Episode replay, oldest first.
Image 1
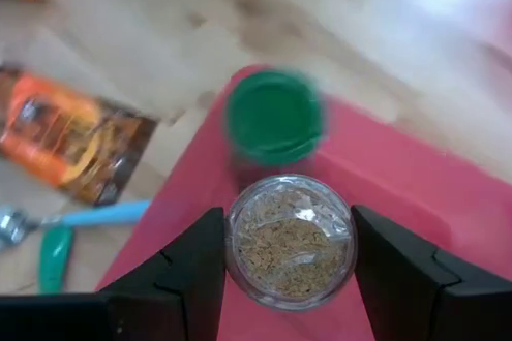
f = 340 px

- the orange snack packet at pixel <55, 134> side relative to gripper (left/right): left
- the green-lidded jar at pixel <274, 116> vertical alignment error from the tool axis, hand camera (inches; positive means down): -1
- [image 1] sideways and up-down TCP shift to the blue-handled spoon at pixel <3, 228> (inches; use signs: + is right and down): -7, +3
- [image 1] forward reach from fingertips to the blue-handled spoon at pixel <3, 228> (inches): 4
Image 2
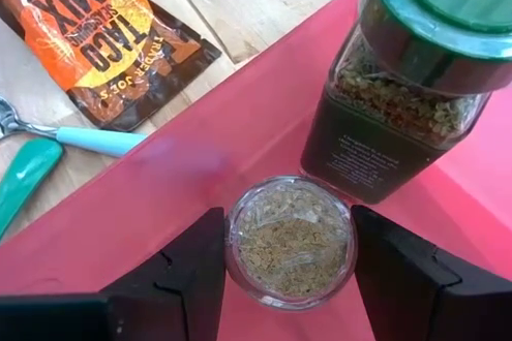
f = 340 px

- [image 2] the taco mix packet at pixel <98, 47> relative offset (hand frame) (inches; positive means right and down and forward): -4, -2, +4
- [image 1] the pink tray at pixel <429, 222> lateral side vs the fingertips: right
